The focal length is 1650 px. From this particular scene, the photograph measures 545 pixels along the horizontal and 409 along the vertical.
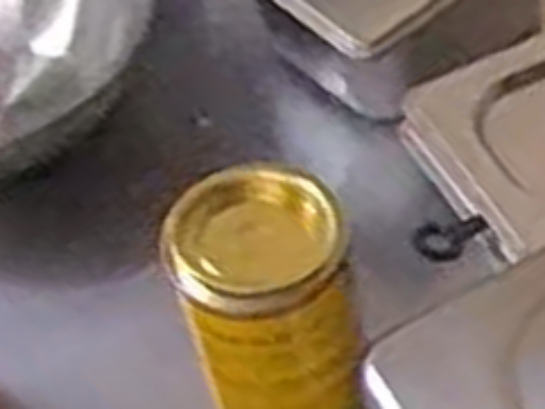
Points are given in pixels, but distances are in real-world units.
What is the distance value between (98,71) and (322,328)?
258 mm

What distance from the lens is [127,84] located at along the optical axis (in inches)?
33.80

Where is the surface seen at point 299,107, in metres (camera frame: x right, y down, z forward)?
(0.015, -0.053, 0.906)

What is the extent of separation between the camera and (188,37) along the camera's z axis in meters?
0.851

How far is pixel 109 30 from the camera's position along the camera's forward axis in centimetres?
85.8

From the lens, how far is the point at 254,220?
662mm

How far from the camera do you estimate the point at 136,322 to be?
0.866 m

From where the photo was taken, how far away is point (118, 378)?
34.82 inches

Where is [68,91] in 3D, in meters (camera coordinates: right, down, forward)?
(-0.103, -0.058, 0.868)

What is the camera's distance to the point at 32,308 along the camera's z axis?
853 mm

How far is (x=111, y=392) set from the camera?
0.888 metres

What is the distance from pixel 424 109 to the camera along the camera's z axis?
0.747m

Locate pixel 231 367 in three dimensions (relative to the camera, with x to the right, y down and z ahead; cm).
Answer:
(-1.6, 6.5, 66.9)
